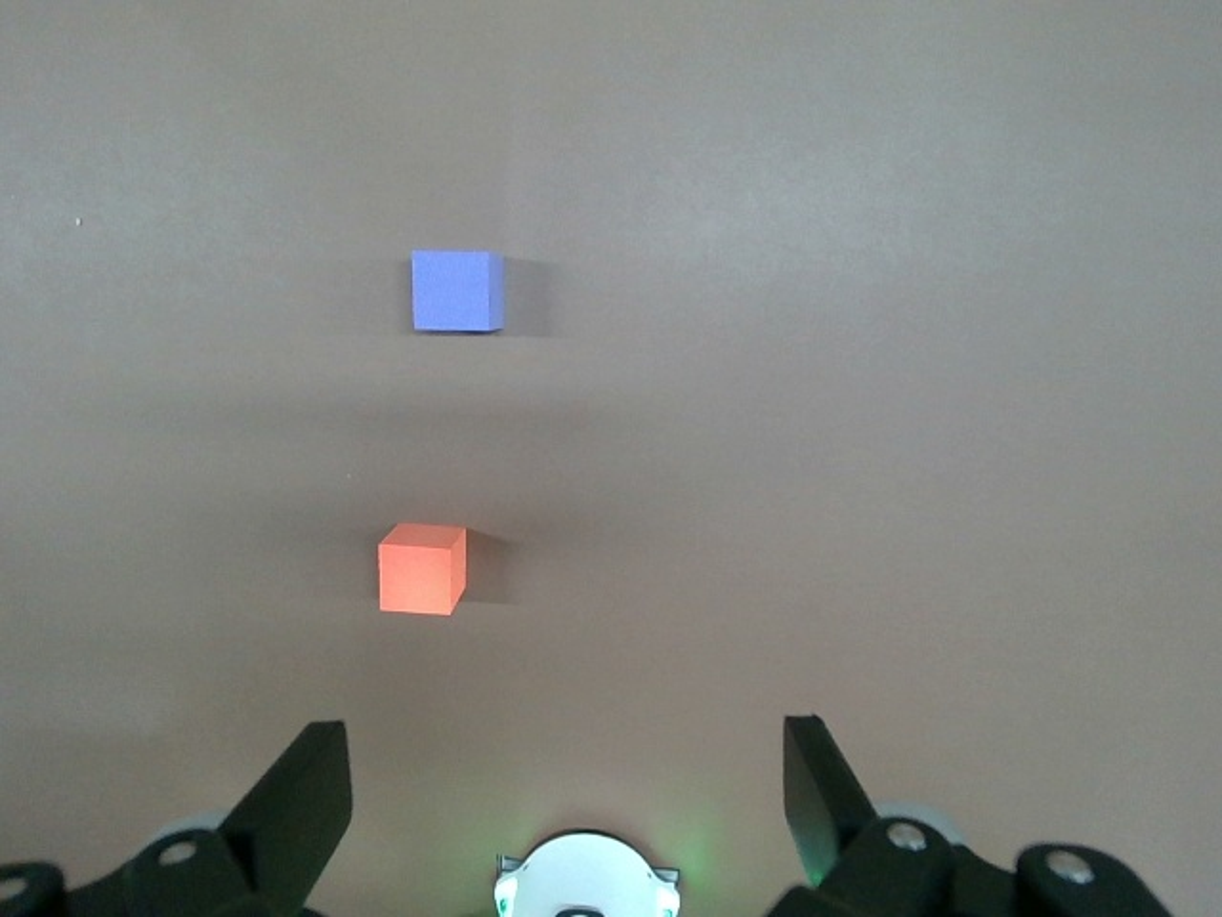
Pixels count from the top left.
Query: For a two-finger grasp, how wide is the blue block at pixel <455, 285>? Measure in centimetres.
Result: 6.9 centimetres.
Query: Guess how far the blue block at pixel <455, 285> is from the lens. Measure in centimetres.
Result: 56.7 centimetres.
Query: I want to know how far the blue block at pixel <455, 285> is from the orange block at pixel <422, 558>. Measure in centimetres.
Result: 22.7 centimetres.
